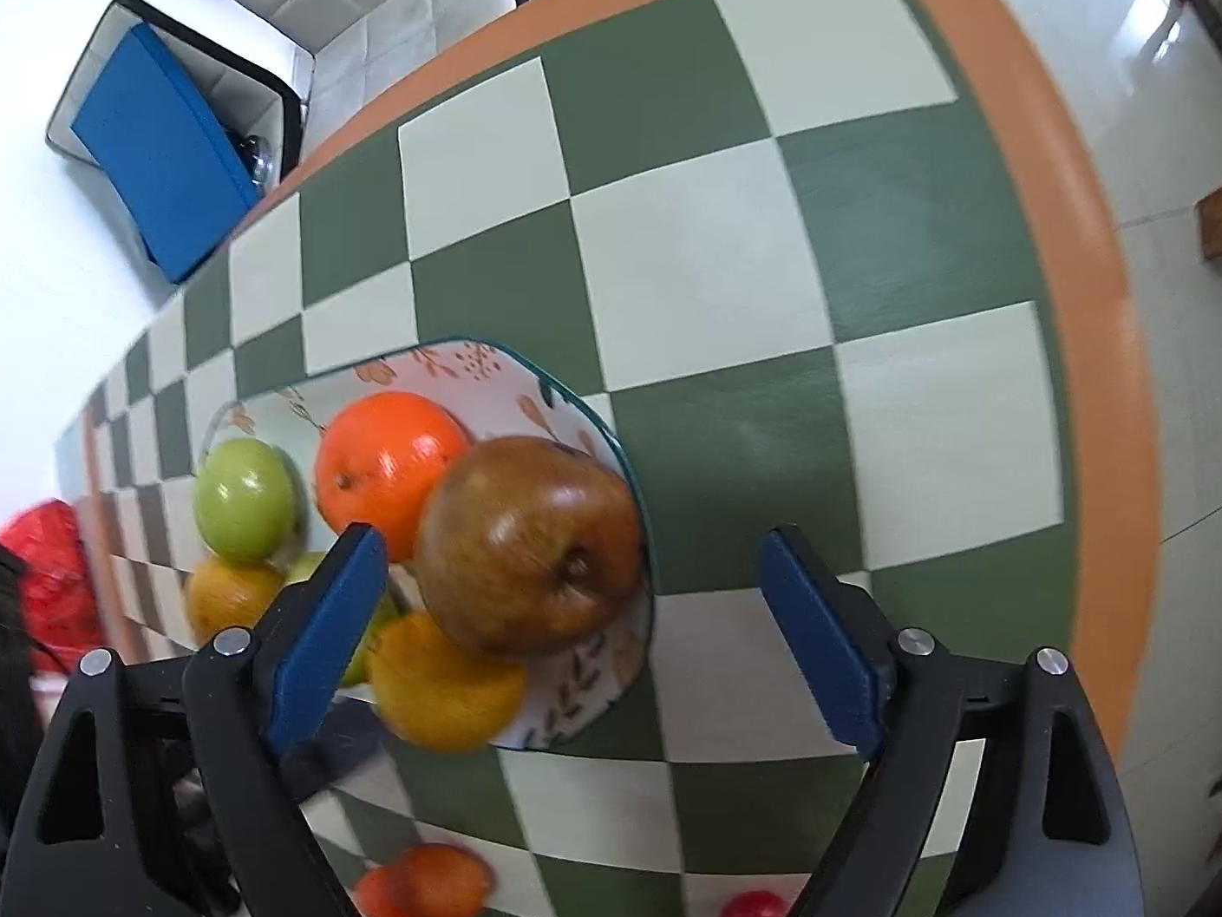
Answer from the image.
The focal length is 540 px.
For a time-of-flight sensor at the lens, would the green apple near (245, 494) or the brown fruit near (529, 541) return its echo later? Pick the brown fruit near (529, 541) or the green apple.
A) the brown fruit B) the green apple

B) the green apple

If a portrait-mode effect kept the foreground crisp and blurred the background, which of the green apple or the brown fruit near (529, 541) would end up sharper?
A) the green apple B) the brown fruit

B) the brown fruit

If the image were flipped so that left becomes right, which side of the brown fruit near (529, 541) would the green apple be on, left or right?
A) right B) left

A) right

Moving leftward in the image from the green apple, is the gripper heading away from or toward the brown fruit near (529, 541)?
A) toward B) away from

B) away from

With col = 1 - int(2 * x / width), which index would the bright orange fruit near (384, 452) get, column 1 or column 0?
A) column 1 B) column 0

A) column 1

